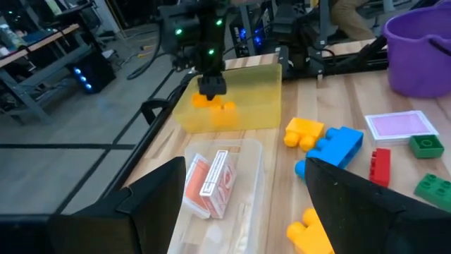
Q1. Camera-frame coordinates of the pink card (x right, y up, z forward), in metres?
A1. [0.296, 0.004, 0.401]

